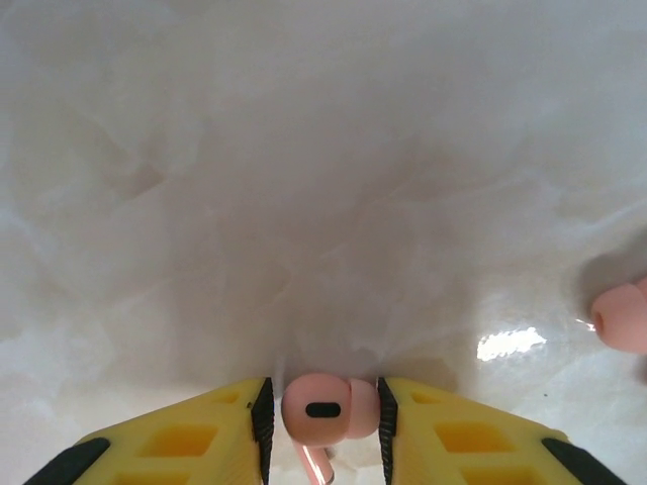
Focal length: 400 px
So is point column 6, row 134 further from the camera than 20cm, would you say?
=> No.
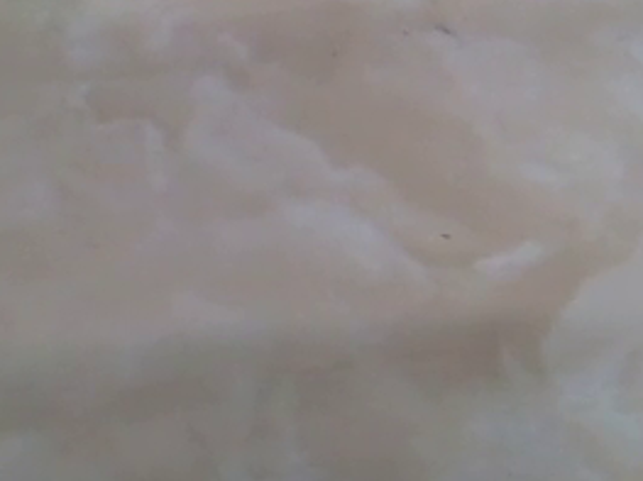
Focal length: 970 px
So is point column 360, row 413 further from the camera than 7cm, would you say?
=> Yes.
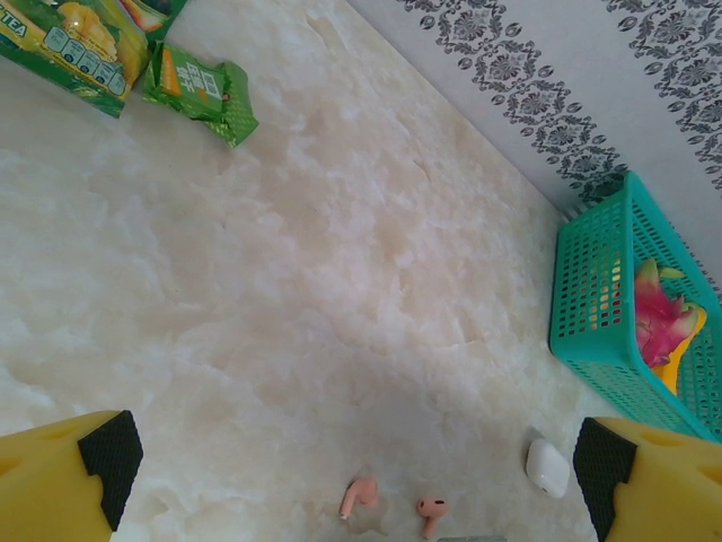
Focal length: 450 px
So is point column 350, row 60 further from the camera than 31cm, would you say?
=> Yes.
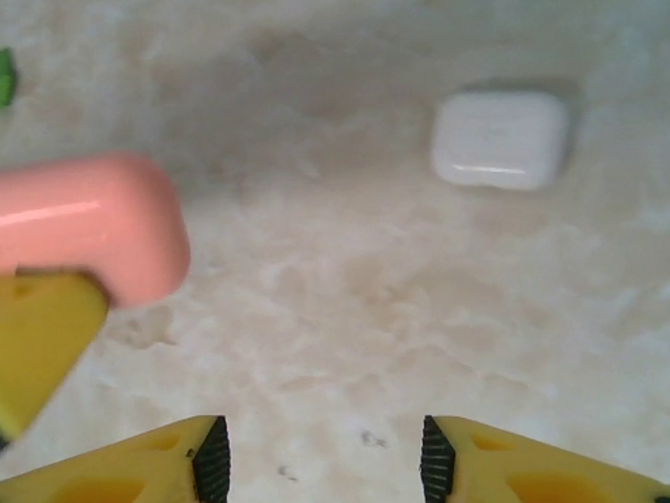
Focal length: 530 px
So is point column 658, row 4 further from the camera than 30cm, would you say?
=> No.
